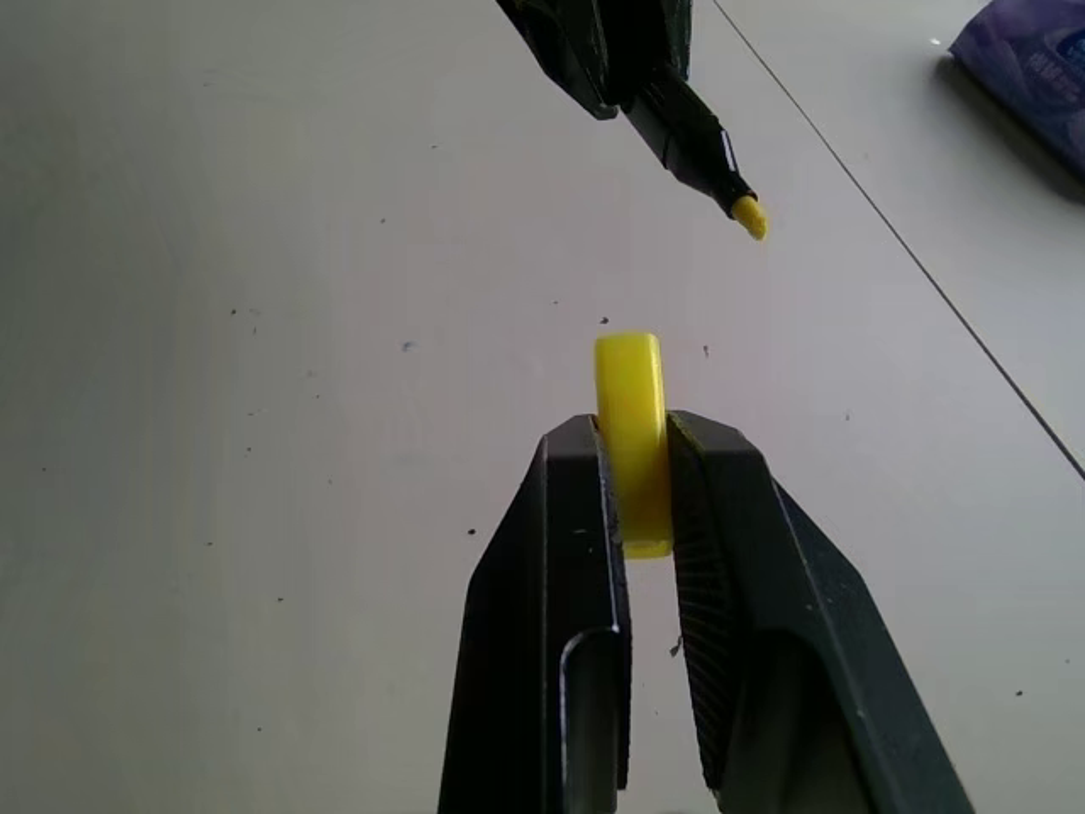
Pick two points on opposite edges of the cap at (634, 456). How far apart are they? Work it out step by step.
Real span ≈ 3.3 cm
Edge pixels: (626, 331), (642, 558)
Span in the image = sqrt((642 - 626)^2 + (558 - 331)^2) = 228 px
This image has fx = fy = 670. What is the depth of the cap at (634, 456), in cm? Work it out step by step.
Distance from the camera = focal length * real span / span in the image = 670 * 3.3 / 228 = 9.7 cm
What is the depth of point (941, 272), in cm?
28.7
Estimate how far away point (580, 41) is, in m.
0.14
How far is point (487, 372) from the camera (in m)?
0.22
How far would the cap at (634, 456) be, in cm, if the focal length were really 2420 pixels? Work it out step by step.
Distance from the camera = focal length * real span / span in the image = 2420 * 3.3 / 228 = 35.0 cm
